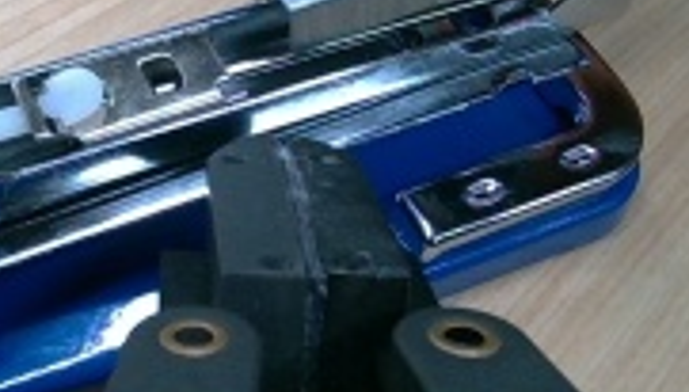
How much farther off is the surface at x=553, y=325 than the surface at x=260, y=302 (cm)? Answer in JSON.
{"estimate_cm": 6}
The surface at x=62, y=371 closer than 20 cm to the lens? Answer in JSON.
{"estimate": true}
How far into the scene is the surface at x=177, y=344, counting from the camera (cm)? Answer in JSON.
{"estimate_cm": 6}
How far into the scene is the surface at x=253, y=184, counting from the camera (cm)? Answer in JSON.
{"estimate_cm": 8}
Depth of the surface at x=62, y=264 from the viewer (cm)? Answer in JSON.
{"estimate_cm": 10}
